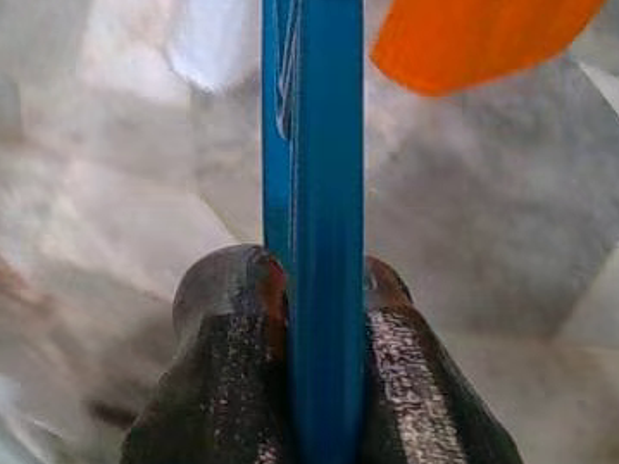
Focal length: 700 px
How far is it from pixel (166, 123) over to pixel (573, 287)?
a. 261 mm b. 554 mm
b.
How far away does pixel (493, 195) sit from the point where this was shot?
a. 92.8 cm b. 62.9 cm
a.
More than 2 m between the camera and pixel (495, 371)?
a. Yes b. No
b.
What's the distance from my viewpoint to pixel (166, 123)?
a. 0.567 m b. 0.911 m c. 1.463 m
b.
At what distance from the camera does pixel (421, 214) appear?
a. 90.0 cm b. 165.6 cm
a.
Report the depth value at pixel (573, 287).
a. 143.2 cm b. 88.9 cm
b.
